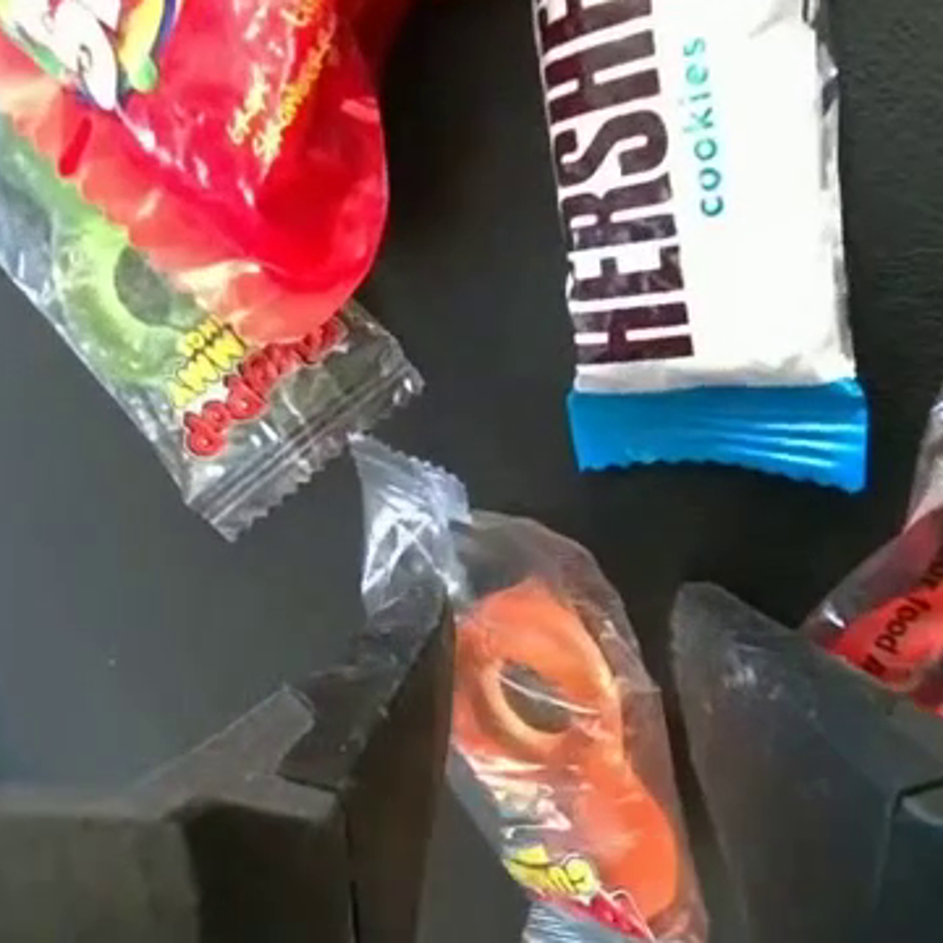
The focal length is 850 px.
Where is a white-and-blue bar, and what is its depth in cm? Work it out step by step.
Position in the image: (692, 221)
Edge pixels: (568, 257), (842, 233)
Size in pixels = √((842 - 568)² + (257 - 233)²) = 275 px
Physical size ≈ 2.8 cm
Depth = focal length × physical size / size in pixels = 850 × 2.8 / 275 = 8.7 cm
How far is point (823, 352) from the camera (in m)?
0.09
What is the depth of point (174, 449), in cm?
12.0
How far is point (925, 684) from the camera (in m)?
0.09
